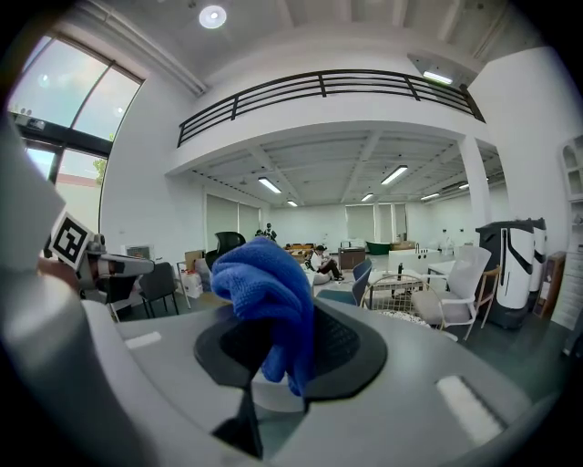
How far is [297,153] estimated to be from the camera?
8.162 feet

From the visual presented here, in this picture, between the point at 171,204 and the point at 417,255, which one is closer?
the point at 171,204

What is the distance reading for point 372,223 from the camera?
201.68 inches

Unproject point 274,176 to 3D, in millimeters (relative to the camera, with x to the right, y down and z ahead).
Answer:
(-535, -1471, 3610)

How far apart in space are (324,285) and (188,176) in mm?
4207

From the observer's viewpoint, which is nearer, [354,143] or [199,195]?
[354,143]

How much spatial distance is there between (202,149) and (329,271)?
12.520 feet

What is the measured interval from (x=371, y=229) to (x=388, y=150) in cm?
354.7

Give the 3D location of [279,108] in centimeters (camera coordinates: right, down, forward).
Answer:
(-20.0, -161.9, 148.3)

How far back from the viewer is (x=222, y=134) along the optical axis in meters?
1.705

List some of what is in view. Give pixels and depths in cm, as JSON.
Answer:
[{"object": "bunched blue cloth", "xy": [269, 293], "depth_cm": 6.8}]

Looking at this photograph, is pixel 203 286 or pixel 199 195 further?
pixel 199 195

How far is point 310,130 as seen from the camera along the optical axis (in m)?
1.519

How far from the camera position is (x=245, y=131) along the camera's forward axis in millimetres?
1611

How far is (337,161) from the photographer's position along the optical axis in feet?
8.894

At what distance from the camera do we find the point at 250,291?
0.210 feet

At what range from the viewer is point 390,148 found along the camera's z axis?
2099 millimetres

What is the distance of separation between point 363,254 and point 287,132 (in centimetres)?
367.7
